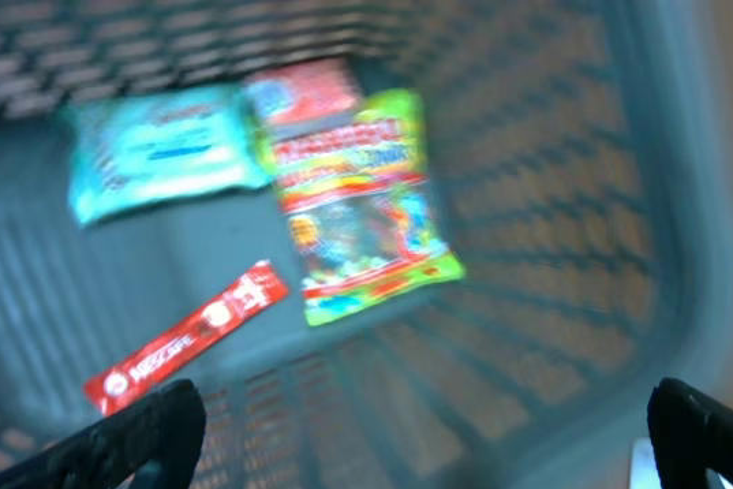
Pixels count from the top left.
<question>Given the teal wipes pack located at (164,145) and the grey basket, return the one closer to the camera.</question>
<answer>grey basket</answer>
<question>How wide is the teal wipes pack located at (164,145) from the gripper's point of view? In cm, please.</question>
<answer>7.7</answer>
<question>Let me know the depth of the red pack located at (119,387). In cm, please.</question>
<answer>31.9</answer>
